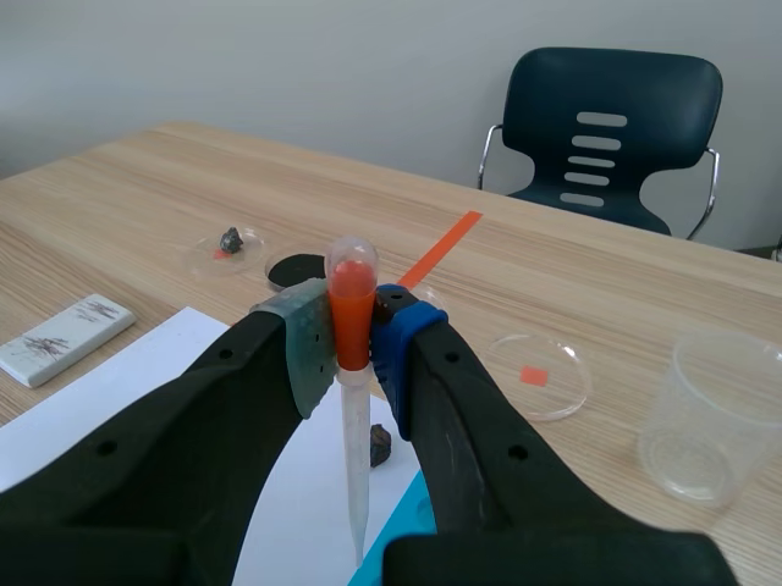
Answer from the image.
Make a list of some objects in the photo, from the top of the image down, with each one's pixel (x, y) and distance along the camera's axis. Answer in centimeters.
dark blue chair: [594, 125]; 110.1 cm
dark rock: [231, 242]; 54.9 cm
orange tape strip: [441, 248]; 56.1 cm
clear petri dish: [204, 258]; 55.0 cm
clear petri dish: [292, 264]; 53.4 cm
clear petri dish: [424, 292]; 49.5 cm
white rectangular tile: [33, 358]; 40.4 cm
orange tape strip: [530, 375]; 40.5 cm
clear petri dish: [544, 377]; 40.2 cm
clear plastic cup: [715, 420]; 26.5 cm
dark rock: [380, 440]; 33.7 cm
white paper sheet: [298, 532]; 30.1 cm

